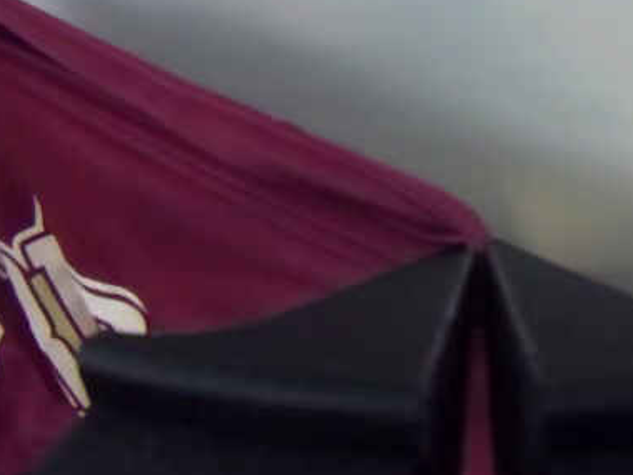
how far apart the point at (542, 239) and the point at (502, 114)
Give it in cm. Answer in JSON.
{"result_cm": 10.7}

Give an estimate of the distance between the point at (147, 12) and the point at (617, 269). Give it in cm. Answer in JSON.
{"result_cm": 35.0}

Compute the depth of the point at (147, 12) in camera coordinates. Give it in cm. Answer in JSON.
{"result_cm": 29.1}

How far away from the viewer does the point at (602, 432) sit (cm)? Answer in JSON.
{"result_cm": 3.7}

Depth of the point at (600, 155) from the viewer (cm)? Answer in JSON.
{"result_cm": 29.8}

